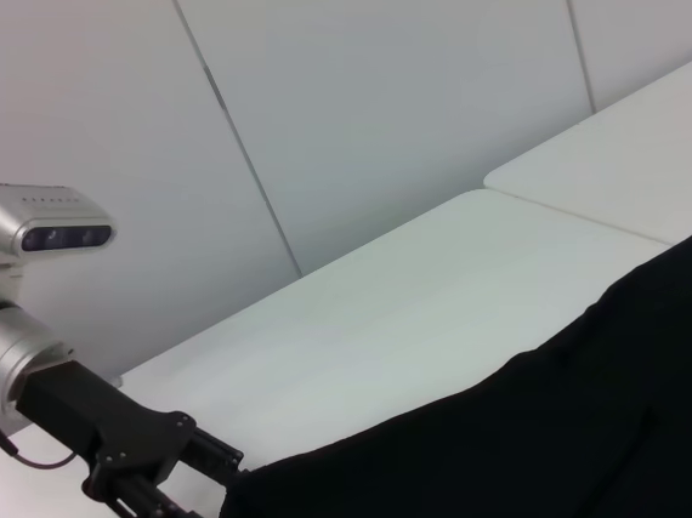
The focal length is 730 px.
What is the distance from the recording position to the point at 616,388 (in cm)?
44.1

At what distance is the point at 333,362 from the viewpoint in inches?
23.48

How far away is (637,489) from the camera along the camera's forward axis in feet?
1.227

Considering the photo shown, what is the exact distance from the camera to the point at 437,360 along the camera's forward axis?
54.1cm

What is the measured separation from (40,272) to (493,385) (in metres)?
0.476

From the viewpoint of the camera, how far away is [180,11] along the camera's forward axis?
2.264ft

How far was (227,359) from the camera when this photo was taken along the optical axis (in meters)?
0.671

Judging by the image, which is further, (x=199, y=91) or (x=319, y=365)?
(x=199, y=91)

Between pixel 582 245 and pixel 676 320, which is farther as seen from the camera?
pixel 582 245

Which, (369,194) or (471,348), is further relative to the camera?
(369,194)

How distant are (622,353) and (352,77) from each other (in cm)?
42.0

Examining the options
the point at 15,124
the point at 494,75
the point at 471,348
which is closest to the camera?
the point at 471,348

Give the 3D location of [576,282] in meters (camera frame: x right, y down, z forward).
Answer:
(0.176, 0.018, 0.563)

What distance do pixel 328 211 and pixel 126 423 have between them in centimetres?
41.4

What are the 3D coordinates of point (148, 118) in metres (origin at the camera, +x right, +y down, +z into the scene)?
(-0.191, -0.137, 0.718)

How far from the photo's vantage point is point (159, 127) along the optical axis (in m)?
0.725

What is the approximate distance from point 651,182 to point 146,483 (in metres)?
0.491

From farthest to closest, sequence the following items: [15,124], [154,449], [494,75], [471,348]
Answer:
1. [494,75]
2. [15,124]
3. [471,348]
4. [154,449]

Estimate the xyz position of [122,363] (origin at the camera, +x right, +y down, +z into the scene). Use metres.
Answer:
(-0.241, 0.113, 0.798)

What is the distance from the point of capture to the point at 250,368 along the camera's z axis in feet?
2.103

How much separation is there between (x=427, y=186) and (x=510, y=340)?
33.8 cm

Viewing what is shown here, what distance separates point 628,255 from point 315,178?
0.346 m

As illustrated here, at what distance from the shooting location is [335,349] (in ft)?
2.008
